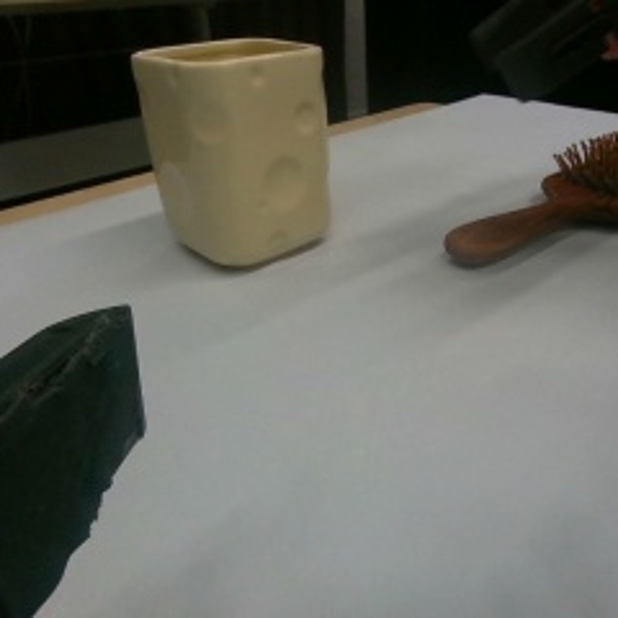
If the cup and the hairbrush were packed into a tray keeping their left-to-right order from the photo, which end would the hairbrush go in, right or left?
Right.

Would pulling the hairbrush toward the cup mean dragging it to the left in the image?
Yes.

